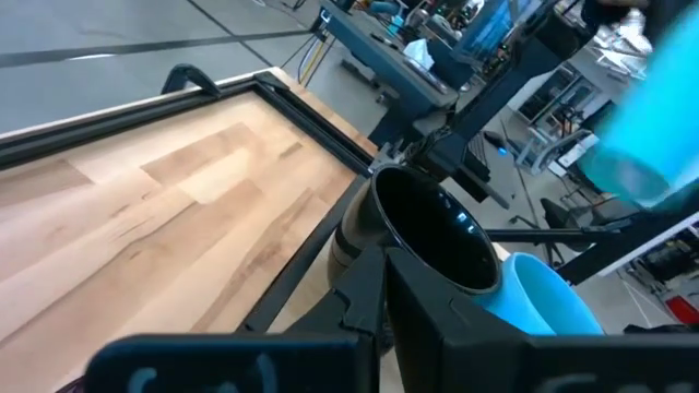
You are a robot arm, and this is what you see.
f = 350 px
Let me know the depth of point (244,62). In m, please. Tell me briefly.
Approximately 2.767 m.

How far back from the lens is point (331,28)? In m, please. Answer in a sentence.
I'd estimate 1.046 m.

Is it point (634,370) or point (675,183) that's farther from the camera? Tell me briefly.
Probably point (675,183).

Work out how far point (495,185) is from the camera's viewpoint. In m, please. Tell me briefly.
Looks like 1.003 m.

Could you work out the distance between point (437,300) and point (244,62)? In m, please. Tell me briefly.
3.041 m or so.

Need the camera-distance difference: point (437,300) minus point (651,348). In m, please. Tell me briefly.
About 0.035 m.

